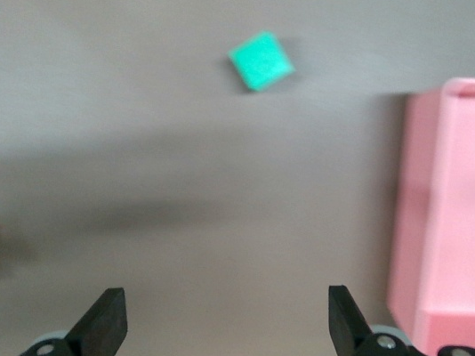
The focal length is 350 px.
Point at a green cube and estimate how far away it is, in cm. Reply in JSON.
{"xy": [261, 61], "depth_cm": 38.2}
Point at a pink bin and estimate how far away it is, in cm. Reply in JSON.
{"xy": [460, 285], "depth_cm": 47.7}
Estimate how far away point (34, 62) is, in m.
0.430
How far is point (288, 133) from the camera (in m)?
0.443
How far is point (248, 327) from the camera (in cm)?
49.1
